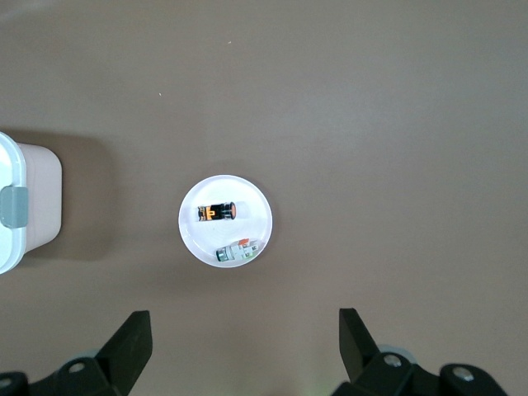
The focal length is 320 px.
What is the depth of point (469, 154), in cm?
61.3
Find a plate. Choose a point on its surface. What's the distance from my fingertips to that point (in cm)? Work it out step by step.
Where the fingertips would meet: at (244, 315), depth ≈ 16.4 cm
Plate: at (204, 237), depth ≈ 64.3 cm
Ahead = object depth - fingertip depth = 64.3 - 16.4 = 47.9 cm
Right of the fingertips ≈ -11.3 cm
Down from the fingertips ≈ 1.6 cm
Straight-line distance = sqrt(ahead^2 + right^2 + down^2) = sqrt(47.9^2 + (-11.3)^2 + 1.6^2) = 49.2 cm
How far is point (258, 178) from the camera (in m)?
0.633
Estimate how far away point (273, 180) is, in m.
0.632
